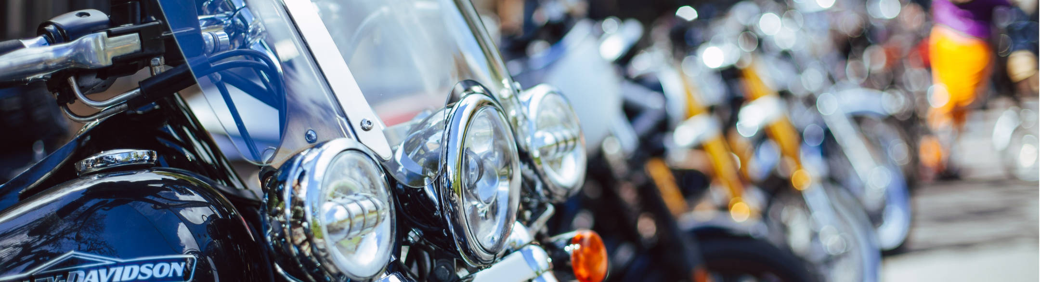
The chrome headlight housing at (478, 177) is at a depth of 114.6 cm.
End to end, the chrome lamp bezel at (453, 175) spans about 18.4 cm.
